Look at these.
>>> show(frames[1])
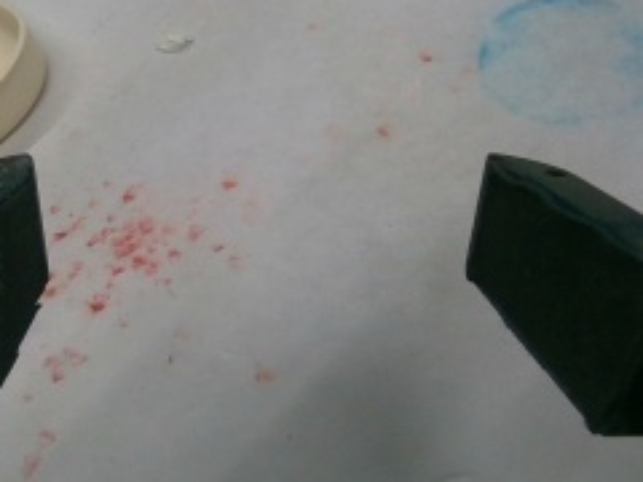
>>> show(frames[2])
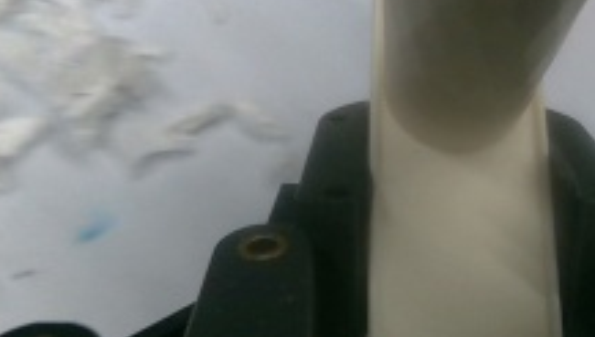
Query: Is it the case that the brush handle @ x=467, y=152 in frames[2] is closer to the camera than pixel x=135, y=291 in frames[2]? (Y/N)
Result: Y
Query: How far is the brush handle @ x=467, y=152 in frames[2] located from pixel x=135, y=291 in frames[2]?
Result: 5.3 in
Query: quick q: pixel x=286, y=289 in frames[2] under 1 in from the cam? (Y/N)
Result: N
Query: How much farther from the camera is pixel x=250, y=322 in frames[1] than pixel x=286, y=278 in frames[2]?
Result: 3.0 in
